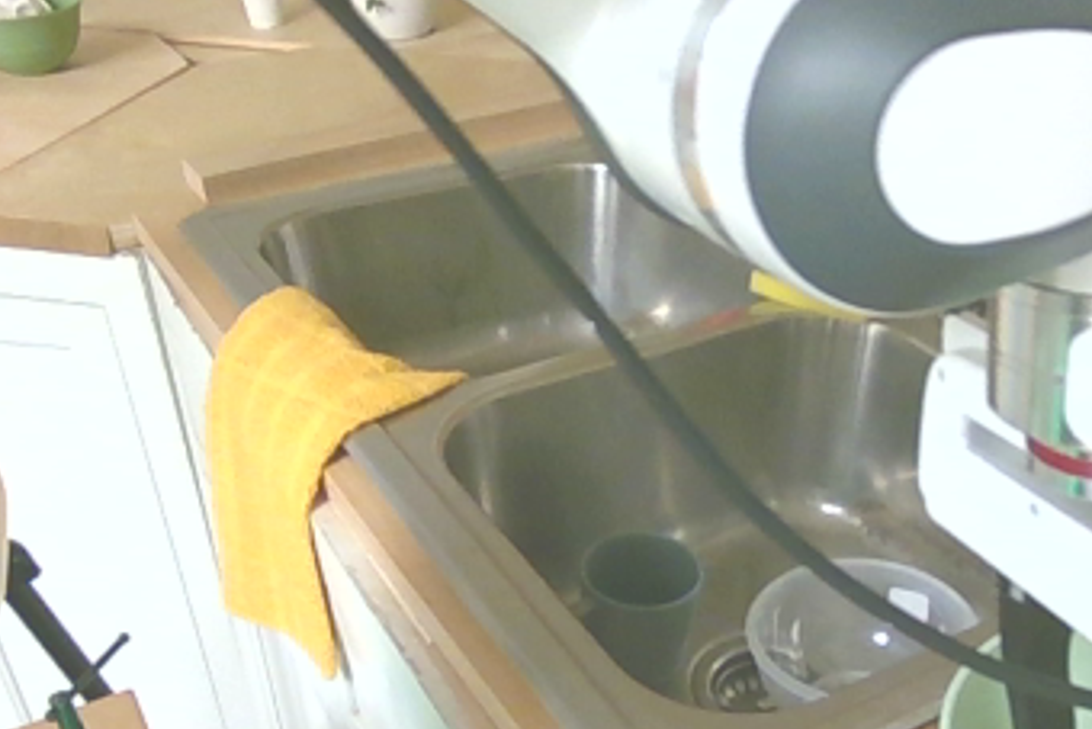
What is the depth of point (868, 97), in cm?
27.0
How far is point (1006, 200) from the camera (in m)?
0.284
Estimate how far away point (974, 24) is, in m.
0.265
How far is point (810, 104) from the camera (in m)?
0.275
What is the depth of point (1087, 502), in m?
0.402
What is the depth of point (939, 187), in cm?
27.9
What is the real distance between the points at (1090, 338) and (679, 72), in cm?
13.3
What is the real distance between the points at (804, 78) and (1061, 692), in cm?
28.7
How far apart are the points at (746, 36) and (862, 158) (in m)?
0.045
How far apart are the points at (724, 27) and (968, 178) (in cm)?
7.3
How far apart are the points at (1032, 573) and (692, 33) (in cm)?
22.1
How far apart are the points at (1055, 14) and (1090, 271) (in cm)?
8.9
